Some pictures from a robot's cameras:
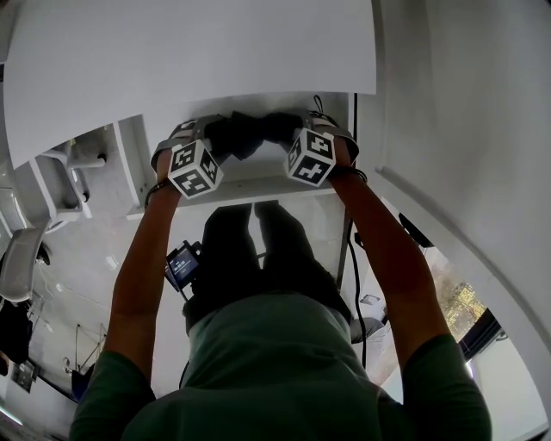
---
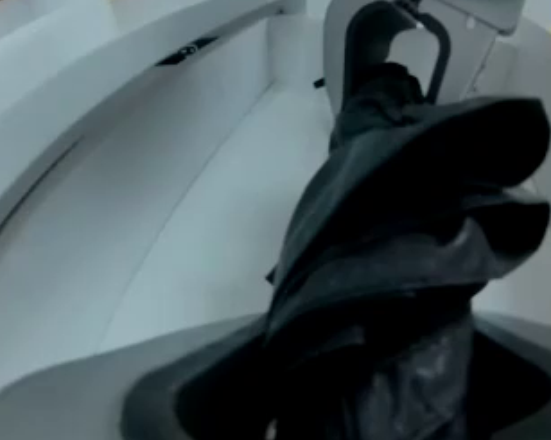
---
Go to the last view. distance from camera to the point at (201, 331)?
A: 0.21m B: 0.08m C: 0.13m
B
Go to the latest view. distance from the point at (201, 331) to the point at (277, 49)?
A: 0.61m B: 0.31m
B
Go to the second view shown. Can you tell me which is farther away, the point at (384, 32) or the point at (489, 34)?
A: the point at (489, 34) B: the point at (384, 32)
B
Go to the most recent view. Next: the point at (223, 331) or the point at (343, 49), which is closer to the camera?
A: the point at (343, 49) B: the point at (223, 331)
B
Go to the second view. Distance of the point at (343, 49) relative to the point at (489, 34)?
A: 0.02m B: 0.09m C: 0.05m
B
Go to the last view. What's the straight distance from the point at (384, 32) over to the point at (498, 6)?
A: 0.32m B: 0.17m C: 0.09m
C
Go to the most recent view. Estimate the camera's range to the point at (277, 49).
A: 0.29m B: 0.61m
A
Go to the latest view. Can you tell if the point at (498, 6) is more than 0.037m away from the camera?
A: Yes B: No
A
